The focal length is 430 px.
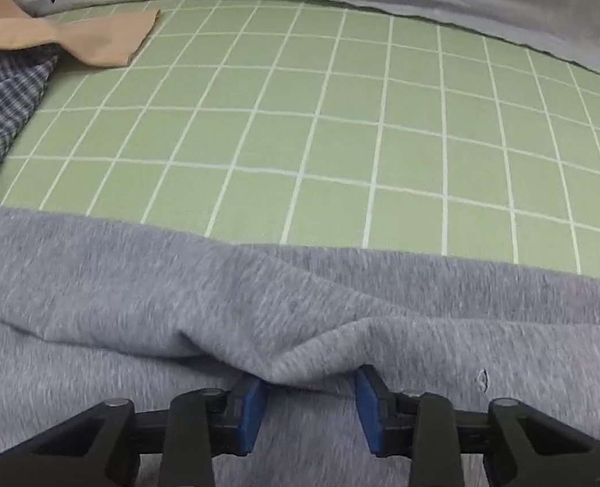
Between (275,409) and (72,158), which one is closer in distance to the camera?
(275,409)

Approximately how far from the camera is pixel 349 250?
189 millimetres

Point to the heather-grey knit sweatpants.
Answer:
[254, 315]

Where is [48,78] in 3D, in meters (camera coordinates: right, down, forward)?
(-0.213, -0.144, 0.298)

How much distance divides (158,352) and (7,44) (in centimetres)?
29.2

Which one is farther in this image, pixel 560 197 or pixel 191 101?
pixel 191 101

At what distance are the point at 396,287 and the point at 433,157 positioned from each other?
0.295ft

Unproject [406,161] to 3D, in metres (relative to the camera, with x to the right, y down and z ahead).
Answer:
(0.058, -0.046, 0.227)

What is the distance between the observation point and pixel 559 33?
0.941 ft

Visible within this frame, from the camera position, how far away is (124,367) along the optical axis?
14.2 centimetres

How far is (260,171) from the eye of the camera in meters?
0.227

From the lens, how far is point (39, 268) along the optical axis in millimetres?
165

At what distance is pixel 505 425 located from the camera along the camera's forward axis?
80 mm

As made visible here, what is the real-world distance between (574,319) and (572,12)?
10.78 inches

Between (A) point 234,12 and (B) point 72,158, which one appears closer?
(B) point 72,158

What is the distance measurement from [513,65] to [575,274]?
18.4 cm

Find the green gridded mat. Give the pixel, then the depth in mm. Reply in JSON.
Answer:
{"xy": [312, 133], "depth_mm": 240}

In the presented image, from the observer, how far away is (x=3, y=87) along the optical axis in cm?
25.5

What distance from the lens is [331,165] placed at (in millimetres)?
227
